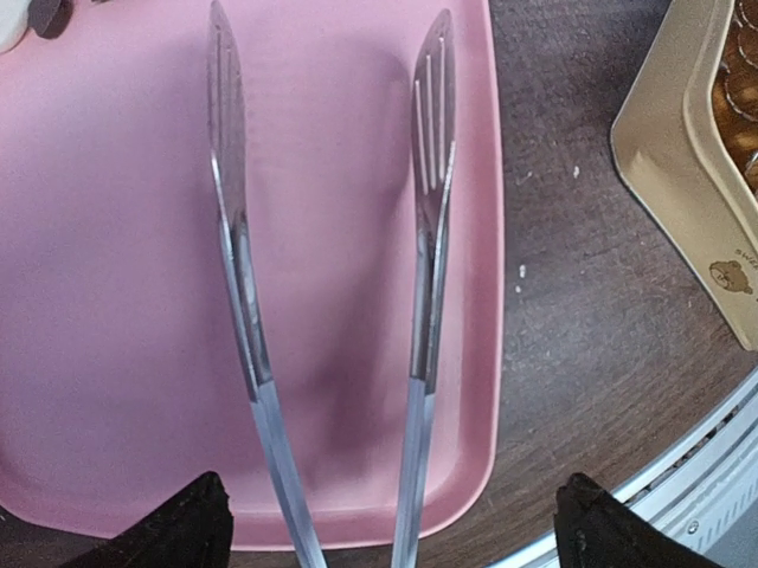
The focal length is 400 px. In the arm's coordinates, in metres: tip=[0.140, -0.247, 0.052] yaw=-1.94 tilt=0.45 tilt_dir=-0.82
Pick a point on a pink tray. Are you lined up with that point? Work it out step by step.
Pink tray: pixel (124, 401)
Going straight down, the gripper lands at: (368, 441)
Gap right in the picture ≈ -0.089 m
Gap up in the picture ≈ 0.014 m
Picture right, in the arm's axes = (cos(yaw), sin(yaw)) = (cos(-1.94), sin(-1.94)) = (-0.361, -0.933)
Picture up, in the arm's axes = (-sin(yaw), cos(yaw)) = (0.933, -0.361)
Move = gap right × picture right + gap up × picture up = -0.089 × (-0.361, -0.933) + 0.014 × (0.933, -0.361) = (0.045, 0.078) m
New position = tip + move = (0.140, -0.247) + (0.045, 0.078) = (0.185, -0.169) m
Distance to move = √(0.045² + 0.078²) = 0.090 m
Lined up (within 0.02 m)? 0.090 ≥ 0.02, so no
